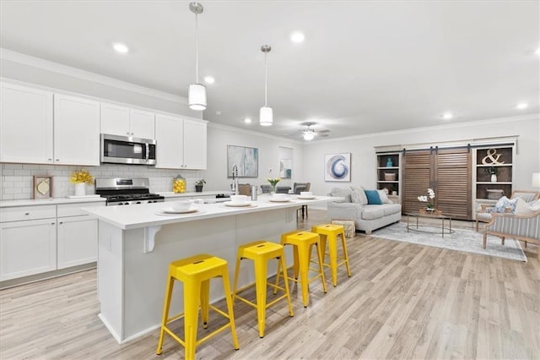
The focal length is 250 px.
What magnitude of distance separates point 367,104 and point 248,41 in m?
3.16

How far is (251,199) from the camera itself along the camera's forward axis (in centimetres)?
279

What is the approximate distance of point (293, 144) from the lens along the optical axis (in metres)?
9.45

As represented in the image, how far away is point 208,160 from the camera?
6.62 metres

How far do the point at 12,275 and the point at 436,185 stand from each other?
852 cm

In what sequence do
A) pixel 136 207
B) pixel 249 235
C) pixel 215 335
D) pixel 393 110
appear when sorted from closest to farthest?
pixel 215 335, pixel 136 207, pixel 249 235, pixel 393 110

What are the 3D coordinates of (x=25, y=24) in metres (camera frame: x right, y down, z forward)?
(-2.43, -1.55, 2.48)

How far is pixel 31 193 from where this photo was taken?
3.23 metres

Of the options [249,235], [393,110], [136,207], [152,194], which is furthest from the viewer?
[393,110]

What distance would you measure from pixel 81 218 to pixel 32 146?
1040 mm

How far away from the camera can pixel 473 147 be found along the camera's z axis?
252 inches

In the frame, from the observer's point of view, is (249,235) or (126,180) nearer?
(249,235)

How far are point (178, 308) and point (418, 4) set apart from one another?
330 centimetres

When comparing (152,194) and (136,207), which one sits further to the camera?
(152,194)

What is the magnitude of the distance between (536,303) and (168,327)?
3336 millimetres

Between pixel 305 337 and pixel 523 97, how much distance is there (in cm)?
576

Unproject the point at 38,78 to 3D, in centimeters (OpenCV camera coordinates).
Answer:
(-300, -132, 324)

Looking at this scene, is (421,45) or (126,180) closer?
(421,45)

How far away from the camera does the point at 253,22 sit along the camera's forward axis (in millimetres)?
2418

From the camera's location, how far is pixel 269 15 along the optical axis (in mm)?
2311

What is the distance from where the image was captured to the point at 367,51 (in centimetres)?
296

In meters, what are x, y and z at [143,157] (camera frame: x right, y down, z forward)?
(-2.07, -0.37, 4.09)

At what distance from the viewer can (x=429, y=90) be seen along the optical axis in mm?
4242
